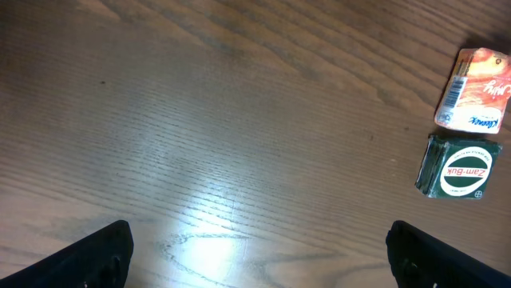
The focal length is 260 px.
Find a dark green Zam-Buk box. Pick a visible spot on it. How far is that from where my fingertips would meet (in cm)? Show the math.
Where the fingertips would meet: at (255, 236), depth: about 9.5 cm
Dark green Zam-Buk box: at (458, 161), depth: about 25.7 cm
Ahead = object depth - fingertip depth = 25.7 - 9.5 = 16.2 cm
Right of the fingertips: about 20.2 cm
Down from the fingertips: about -1.7 cm
Distance = sqrt(ahead^2 + right^2 + down^2) = sqrt(16.2^2 + 20.2^2 + (-1.7)^2) = 25.9 cm
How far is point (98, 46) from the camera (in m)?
0.220
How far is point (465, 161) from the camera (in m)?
0.258
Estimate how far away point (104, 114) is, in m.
0.237
